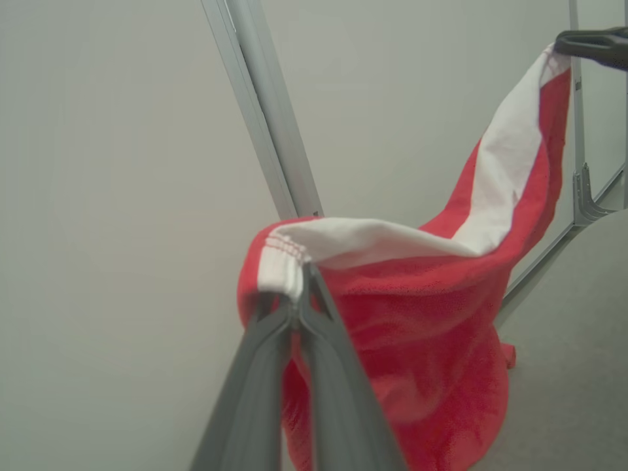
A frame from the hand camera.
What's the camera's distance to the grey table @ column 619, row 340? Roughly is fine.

About 11 inches

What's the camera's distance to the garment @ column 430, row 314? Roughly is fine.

About 6 inches

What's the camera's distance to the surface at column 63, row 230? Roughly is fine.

About 11 inches

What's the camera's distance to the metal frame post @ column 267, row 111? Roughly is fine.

About 17 inches

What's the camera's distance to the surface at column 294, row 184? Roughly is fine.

About 18 inches

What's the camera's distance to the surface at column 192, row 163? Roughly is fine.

About 14 inches

